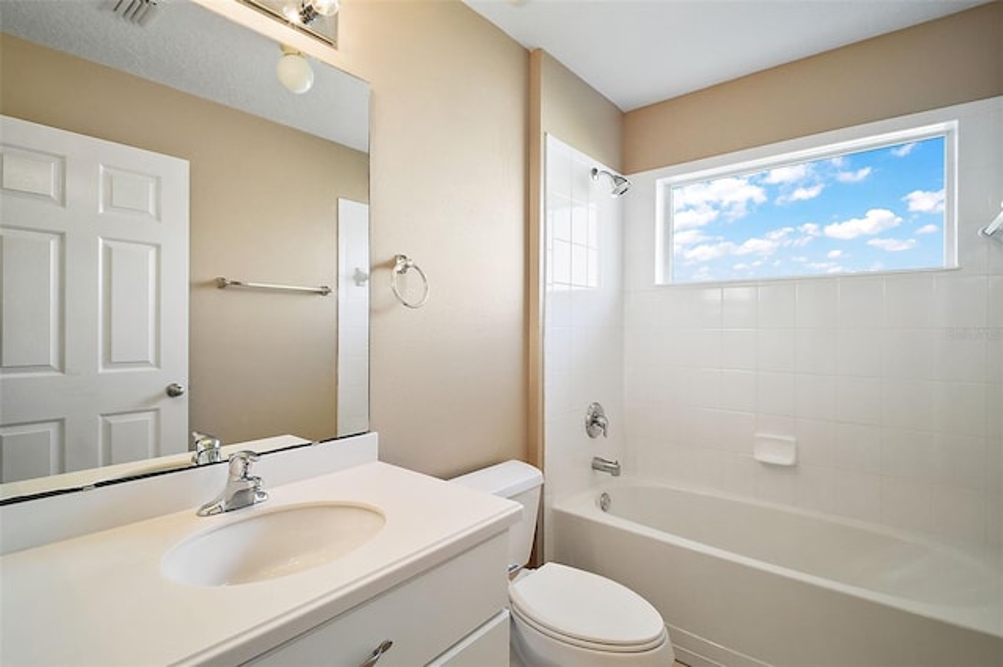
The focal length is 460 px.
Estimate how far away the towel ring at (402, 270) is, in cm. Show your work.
Edge pixels: (409, 256), (409, 309)
True size ≈ 17.3 cm
Size in pixels = 309 − 256 = 53 px
Distance = focal length × true size / size in pixels = 460 × 17.3 / 53 = 150.2 cm
